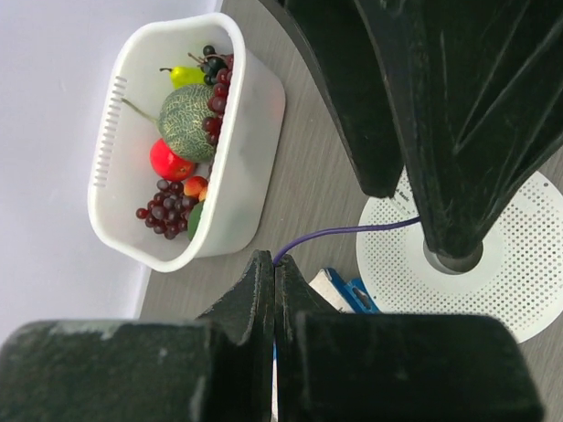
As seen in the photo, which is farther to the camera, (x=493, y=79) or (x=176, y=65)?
(x=176, y=65)

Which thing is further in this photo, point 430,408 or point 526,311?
point 526,311

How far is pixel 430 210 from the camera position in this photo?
0.10m

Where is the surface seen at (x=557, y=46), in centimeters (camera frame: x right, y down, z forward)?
(6.2, -3.7, 8.0)

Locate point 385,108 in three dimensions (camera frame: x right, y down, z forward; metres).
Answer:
(0.040, -0.040, 0.140)

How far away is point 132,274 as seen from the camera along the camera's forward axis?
717 millimetres

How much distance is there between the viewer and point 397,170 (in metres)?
0.15

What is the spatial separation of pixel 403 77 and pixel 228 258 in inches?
21.29

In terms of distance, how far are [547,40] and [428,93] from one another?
29 millimetres

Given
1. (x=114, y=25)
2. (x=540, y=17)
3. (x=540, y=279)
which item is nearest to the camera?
(x=540, y=17)

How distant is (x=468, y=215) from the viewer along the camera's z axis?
0.10 m

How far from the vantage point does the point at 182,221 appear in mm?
574

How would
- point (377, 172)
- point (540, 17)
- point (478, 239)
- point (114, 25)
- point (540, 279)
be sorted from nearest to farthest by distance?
point (540, 17), point (478, 239), point (377, 172), point (540, 279), point (114, 25)

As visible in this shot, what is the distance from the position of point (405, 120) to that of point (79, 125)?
1.979 feet

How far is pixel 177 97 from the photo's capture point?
0.53m

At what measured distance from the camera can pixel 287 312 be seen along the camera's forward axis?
82 mm

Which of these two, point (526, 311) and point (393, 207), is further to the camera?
point (393, 207)

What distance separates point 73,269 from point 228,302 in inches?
25.19

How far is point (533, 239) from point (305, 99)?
1.158 feet

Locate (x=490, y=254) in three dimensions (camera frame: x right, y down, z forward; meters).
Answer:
(0.194, 0.040, 0.330)

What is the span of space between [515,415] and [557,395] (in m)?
0.43

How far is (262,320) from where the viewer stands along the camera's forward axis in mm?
79

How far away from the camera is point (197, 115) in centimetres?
51.4
